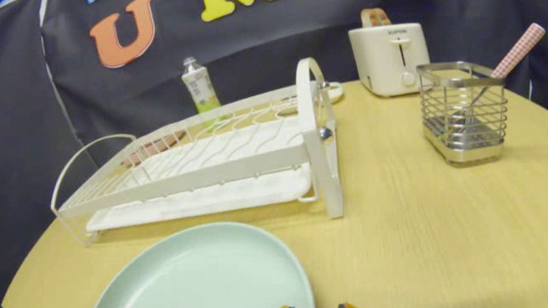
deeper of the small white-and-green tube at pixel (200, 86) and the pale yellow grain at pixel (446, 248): the small white-and-green tube
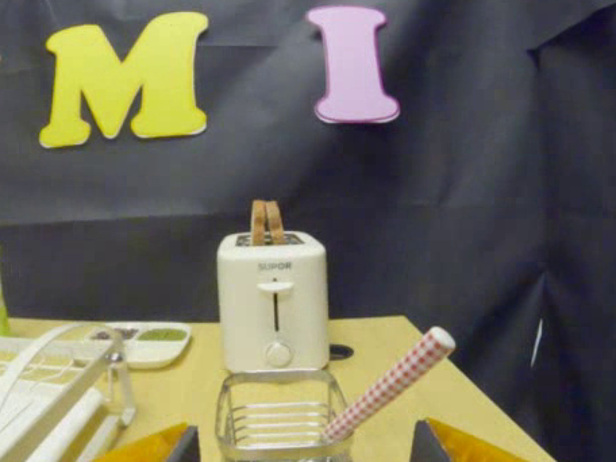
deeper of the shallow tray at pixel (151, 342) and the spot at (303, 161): the spot at (303, 161)
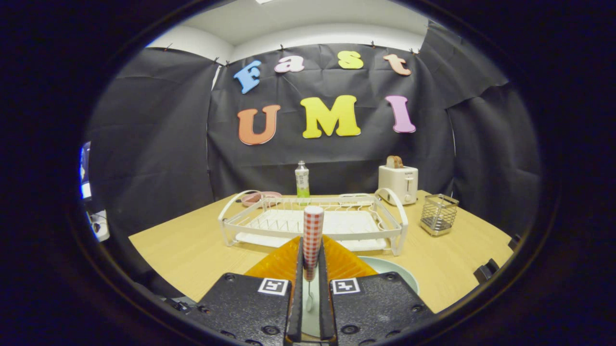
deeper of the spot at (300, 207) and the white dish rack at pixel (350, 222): the spot at (300, 207)
